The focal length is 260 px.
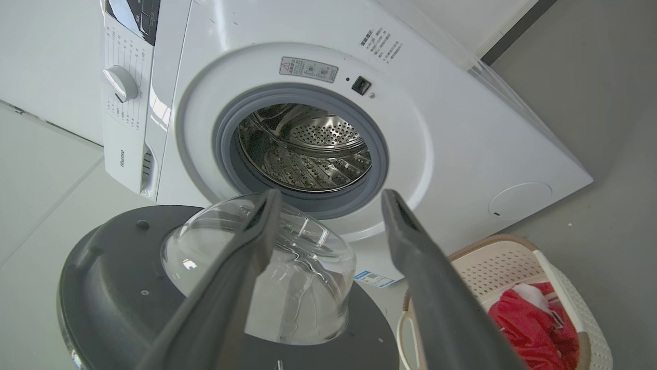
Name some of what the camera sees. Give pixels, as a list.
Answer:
- clear glass bowl (308, 280)

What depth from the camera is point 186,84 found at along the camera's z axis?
38.3 centimetres

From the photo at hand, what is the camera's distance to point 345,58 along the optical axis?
0.348 metres

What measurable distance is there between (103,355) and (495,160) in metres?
0.547

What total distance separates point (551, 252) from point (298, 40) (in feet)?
1.952

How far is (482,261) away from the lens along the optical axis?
1.646ft

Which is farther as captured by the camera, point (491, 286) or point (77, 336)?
point (491, 286)

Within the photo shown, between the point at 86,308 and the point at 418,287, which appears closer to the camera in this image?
the point at 418,287

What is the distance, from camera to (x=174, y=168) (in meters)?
0.516

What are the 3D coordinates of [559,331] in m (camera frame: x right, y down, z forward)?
(0.356, 0.227, 0.381)

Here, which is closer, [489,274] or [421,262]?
[421,262]

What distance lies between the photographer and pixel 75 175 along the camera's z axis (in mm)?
1229

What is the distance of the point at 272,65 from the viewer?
0.366 m

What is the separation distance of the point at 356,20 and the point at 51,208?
1551 millimetres

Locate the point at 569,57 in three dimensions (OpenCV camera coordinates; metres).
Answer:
(0.599, -0.316, 0.612)

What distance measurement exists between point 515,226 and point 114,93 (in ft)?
2.675

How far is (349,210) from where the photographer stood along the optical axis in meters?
0.593

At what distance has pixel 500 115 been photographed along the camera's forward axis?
1.212 feet
